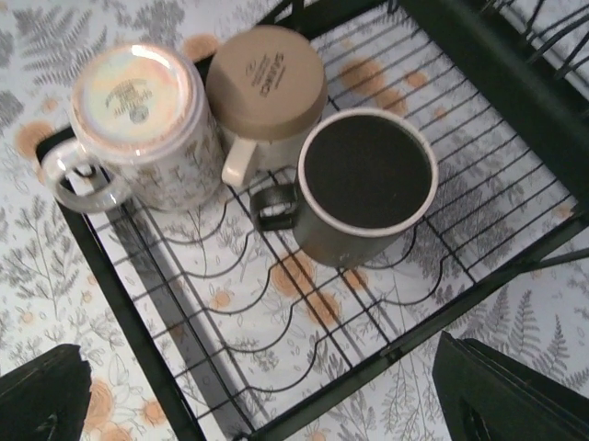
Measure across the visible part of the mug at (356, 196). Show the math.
Actual size ≈ 7.6 cm
Opposite edges: (302, 147), (398, 235)
Size in the image = √((398 - 302)² + (235 - 147)²) = 130 px
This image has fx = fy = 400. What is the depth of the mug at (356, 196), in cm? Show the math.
Distance from the camera = focal length × actual size / size in the image = 400 × 7.6 / 130 = 23.4 cm
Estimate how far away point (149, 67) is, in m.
0.25
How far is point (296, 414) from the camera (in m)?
0.29
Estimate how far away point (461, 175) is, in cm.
37.6
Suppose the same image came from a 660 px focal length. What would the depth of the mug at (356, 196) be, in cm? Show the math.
Distance from the camera = focal length × actual size / size in the image = 660 × 7.6 / 130 = 38.6 cm
